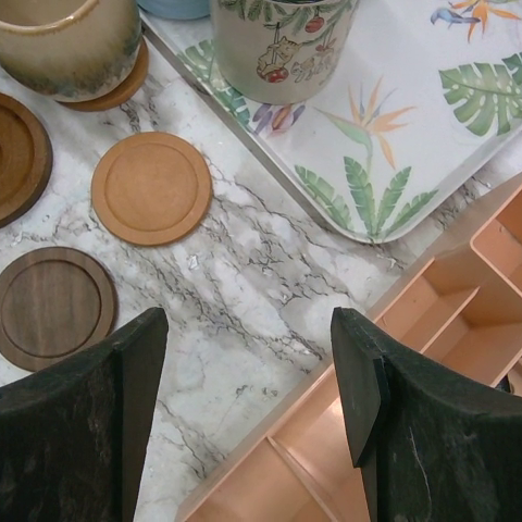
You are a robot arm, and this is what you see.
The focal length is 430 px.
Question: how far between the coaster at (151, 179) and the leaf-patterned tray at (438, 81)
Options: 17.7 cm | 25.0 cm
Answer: 25.0 cm

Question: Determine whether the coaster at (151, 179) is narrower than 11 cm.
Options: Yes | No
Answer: Yes

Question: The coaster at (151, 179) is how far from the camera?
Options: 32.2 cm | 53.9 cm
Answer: 32.2 cm

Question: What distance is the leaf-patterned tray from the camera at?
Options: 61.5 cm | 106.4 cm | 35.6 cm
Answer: 35.6 cm

